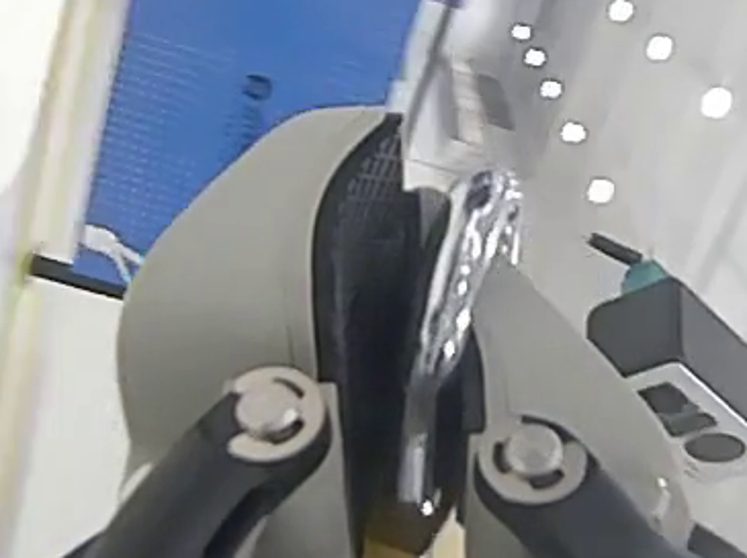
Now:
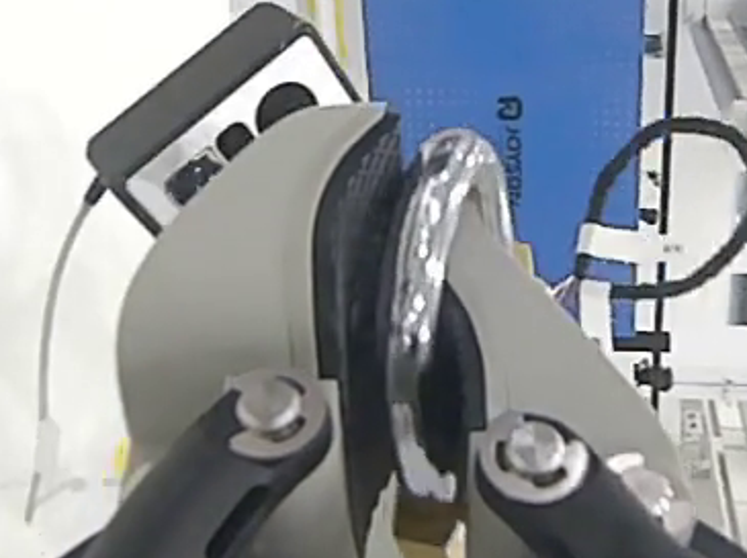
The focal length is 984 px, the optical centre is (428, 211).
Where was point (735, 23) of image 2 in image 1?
[473, 69]
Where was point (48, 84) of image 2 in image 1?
out of view
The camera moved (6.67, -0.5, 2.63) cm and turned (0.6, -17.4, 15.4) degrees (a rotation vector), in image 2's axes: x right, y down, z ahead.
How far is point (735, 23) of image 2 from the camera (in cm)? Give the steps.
Same point in image 1: (473, 69)
Lens distortion: small
Corrected for the turn = (473, 69) rotated by (-0.6, 17.4, -15.4) degrees = (741, 23)
Shift in x = 741 - 735 = 6 px, too small to triangulate
Estimated depth ≈ 683.4 cm
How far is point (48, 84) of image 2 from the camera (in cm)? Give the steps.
Same point in image 1: out of view, so can't triangulate
Estimated depth ≈ 42.8 cm
